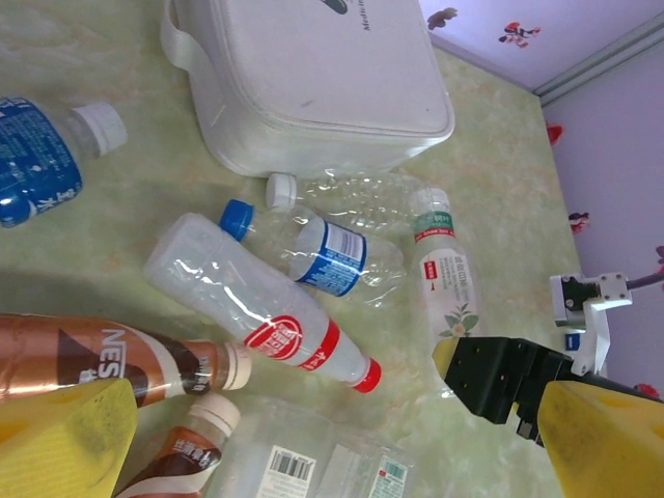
Depth to pixel (23, 242), please. Estimated at 253 mm.
Could you check if pixel (125, 395) is closer to the camera than 70 mm? Write 1 for yes and 0 for no. 0
What's the camera depth reading for pixel (329, 228)? 320 mm, roughly.
Checking: how far is pixel (132, 481) from my camera right now? 228 mm or so.
Measure pixel (125, 395) to pixel (266, 306), straight line. It's about 185 mm.
depth of pixel (266, 306) I'd say 278 mm.
